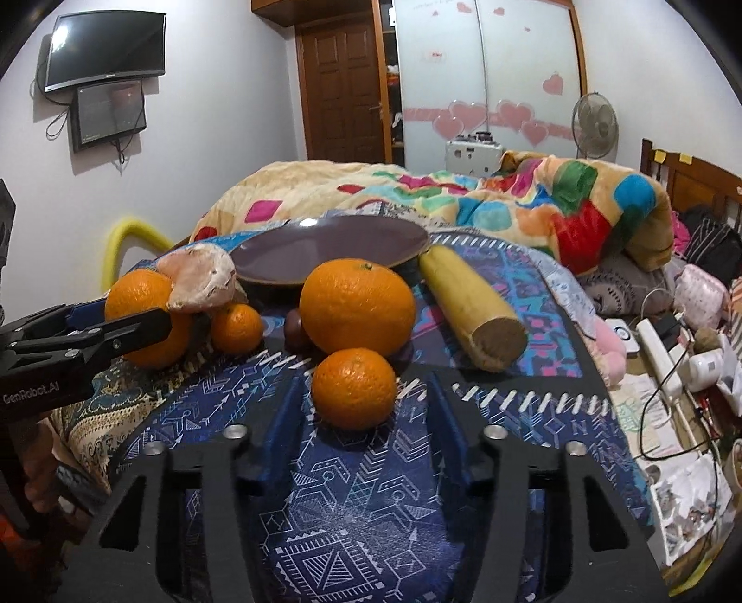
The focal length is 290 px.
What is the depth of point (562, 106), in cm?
129.9
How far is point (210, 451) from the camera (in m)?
0.061
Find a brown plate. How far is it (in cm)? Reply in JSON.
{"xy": [279, 256], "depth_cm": 28.5}
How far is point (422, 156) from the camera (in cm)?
185.7
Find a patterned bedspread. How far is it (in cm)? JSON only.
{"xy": [575, 210], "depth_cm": 48.0}
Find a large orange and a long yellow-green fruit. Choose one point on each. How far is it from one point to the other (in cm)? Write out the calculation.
Large orange: pixel (351, 302), depth ~ 13.3 cm
Long yellow-green fruit: pixel (490, 333), depth ~ 12.9 cm
Difference across the image ~ 6.9 cm
Depth difference = 13.3 - 12.9 = 0.4 cm
Total distance = sqrt(difference across the image**2 + depth difference**2) = sqrt(6.9**2 + 0.4**2) = 6.9 cm
